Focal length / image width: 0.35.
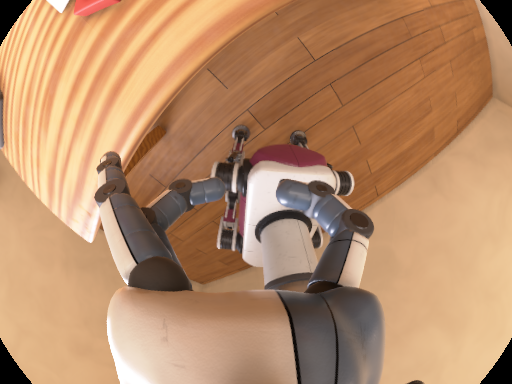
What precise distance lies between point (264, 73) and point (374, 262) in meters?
1.428

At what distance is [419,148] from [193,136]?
5.576ft

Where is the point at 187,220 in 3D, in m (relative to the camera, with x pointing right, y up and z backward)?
(-0.552, -0.230, -1.347)

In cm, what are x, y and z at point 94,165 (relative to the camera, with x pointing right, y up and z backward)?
(-28.1, 4.6, -21.6)

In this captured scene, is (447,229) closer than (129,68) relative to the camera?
No

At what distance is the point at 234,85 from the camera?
766mm

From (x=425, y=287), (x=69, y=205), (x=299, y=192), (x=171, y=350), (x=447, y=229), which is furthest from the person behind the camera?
(x=447, y=229)

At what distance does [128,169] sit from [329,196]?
2.325 ft

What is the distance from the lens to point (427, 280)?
2.205ft

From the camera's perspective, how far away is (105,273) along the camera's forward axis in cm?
122.5

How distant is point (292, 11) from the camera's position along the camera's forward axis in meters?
0.517

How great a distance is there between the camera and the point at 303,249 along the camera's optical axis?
0.440 metres

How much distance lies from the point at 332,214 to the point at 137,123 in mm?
246

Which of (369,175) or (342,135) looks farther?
(369,175)

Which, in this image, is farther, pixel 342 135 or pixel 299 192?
pixel 342 135

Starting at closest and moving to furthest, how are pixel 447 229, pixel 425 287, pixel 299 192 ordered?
pixel 299 192, pixel 425 287, pixel 447 229

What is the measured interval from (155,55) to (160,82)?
0.117ft

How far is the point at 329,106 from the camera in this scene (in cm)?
84.2

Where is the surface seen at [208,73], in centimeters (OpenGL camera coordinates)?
(-23.3, 58.0, -71.5)

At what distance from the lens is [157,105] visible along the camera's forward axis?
182mm

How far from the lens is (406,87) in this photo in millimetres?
711

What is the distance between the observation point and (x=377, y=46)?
58.4 cm

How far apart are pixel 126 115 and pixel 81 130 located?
0.107m
